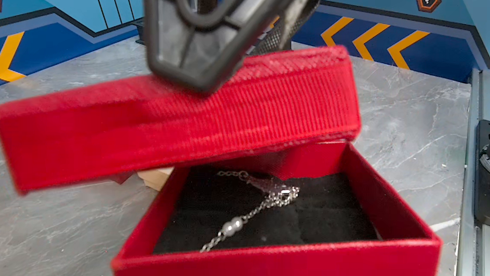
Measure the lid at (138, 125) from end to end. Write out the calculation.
Real size ≈ 8.4 cm
Opposite edges: (2, 148), (356, 90)
Size in pixels = √((356 − 2)² + (148 − 90)²) = 359 px
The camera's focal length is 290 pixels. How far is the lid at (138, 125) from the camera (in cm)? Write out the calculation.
Depth = focal length × real size / size in pixels = 290 × 8.4 / 359 = 6.8 cm
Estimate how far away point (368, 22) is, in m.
0.65
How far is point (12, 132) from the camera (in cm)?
6.6
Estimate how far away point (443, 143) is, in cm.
41.0
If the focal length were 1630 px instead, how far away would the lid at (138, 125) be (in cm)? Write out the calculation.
Depth = focal length × real size / size in pixels = 1630 × 8.4 / 359 = 38.1 cm
